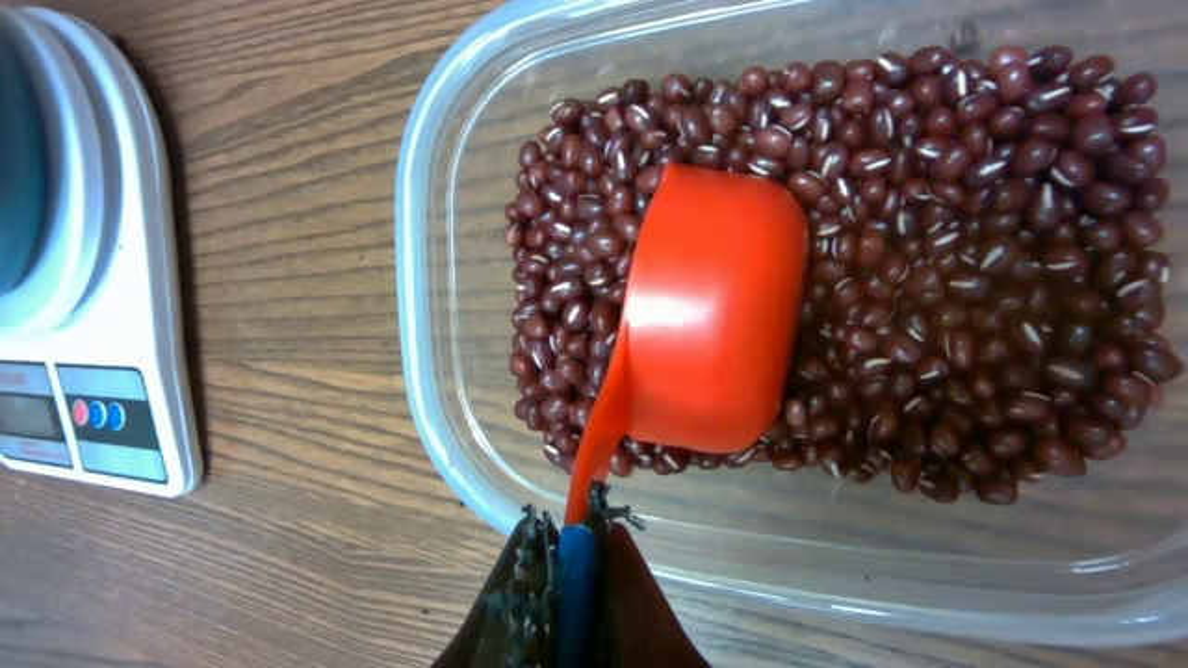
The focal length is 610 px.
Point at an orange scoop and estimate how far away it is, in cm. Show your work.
Position in the image: (691, 392)
Opposite edges: (616, 337), (782, 384)
Size in the image = √((782 − 616)² + (384 − 337)²) = 173 px
True size ≈ 3.5 cm
Depth = focal length × true size / size in the image = 610 × 3.5 / 173 = 12.3 cm
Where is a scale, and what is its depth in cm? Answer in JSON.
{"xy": [97, 409], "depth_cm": 27.9}
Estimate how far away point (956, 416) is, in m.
0.12
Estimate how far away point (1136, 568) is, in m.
0.15
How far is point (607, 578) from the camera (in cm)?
7.4
